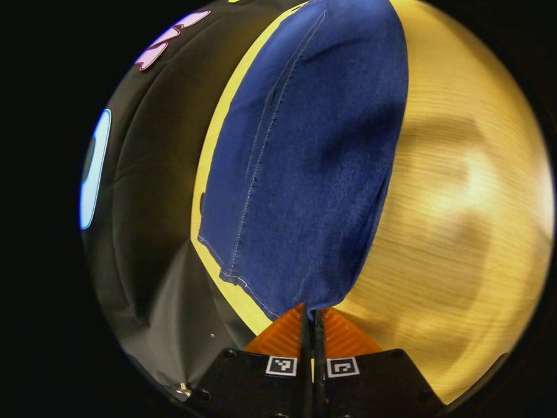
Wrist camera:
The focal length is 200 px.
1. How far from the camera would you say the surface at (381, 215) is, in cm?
Around 9.6 cm.
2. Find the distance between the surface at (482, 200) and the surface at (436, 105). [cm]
5.9 cm
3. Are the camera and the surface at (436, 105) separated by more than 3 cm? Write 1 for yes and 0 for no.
1
